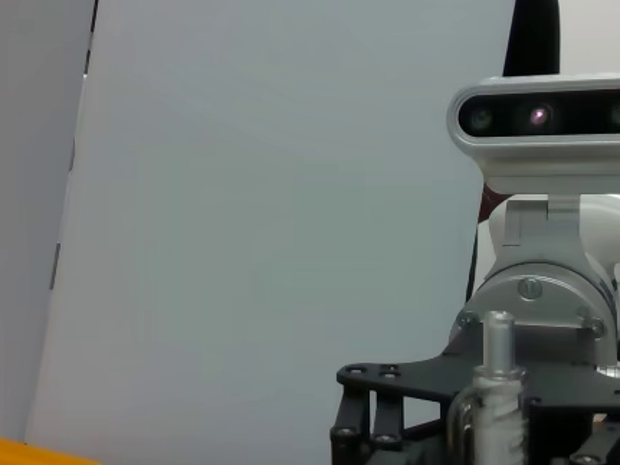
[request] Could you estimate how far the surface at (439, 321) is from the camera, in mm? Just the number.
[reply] 829
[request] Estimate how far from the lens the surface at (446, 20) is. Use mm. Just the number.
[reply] 824
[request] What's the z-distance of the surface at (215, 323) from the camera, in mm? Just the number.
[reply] 817
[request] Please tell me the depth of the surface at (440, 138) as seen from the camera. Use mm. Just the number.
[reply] 823
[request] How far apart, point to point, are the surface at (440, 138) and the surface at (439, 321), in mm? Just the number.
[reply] 172
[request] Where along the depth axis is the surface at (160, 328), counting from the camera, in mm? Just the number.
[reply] 816
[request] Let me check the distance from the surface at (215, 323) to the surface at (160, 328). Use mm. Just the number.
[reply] 51
